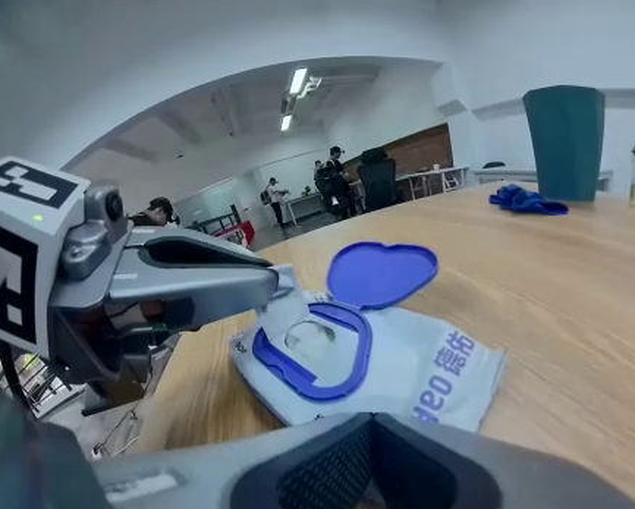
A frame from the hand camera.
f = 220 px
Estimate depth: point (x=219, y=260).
~168 mm

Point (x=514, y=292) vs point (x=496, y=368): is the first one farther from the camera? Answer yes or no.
yes

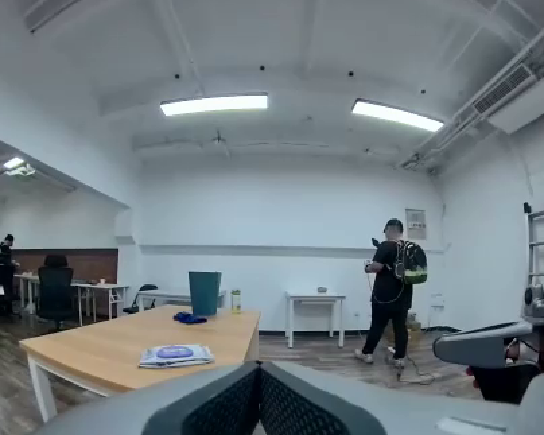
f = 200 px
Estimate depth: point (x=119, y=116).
~2431 mm

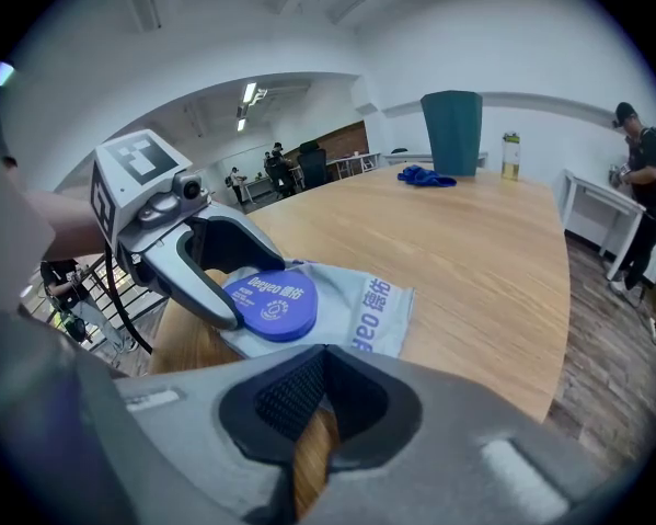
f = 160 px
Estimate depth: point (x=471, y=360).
~84 mm

